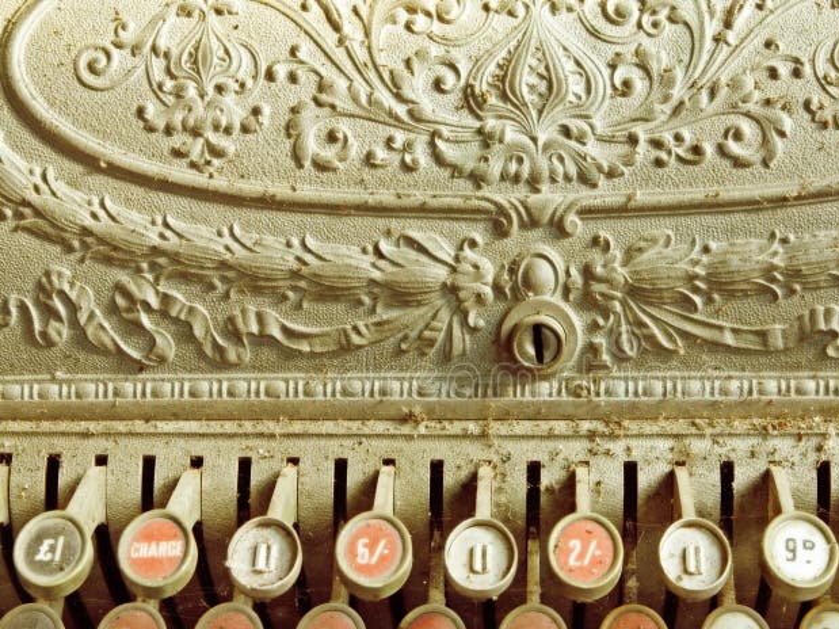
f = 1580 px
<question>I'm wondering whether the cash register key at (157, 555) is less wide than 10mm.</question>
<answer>no</answer>
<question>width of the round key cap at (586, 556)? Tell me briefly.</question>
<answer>Maybe 25mm.</answer>
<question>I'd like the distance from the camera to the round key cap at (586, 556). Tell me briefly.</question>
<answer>Approximately 453mm.</answer>
